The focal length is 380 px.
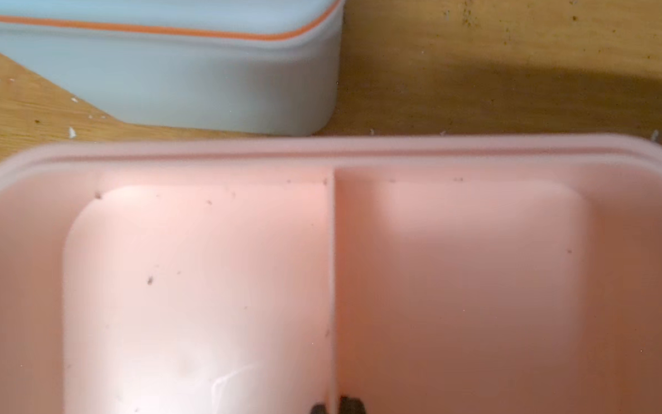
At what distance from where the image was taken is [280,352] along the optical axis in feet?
0.356

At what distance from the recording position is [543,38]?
25.5cm

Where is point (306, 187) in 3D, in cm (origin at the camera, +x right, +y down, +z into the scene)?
(-0.7, -0.5, 10.8)

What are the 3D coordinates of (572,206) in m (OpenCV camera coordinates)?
(0.067, 0.000, 0.106)

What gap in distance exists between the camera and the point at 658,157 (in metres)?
0.083

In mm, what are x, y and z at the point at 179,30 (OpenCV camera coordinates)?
(-48, -52, 118)

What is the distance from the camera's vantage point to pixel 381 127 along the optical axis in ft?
0.809

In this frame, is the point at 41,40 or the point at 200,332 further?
the point at 41,40

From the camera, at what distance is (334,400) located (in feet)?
0.316

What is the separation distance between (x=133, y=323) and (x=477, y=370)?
0.101 m

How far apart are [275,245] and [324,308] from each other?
2.2 centimetres

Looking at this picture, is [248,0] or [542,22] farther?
[542,22]

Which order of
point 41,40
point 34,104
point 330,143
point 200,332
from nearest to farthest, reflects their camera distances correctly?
point 330,143 → point 200,332 → point 41,40 → point 34,104

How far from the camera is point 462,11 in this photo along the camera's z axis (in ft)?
0.841

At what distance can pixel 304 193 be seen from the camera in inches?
4.27

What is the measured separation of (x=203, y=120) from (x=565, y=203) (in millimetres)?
190

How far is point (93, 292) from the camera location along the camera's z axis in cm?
10.9

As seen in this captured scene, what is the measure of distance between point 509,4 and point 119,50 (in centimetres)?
24.5

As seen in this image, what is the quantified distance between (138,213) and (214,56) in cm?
6.0

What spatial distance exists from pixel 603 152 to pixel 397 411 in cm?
8.1

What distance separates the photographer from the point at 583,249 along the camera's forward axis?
106 mm

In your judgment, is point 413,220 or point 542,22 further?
point 542,22

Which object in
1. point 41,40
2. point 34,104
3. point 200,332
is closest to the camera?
point 200,332
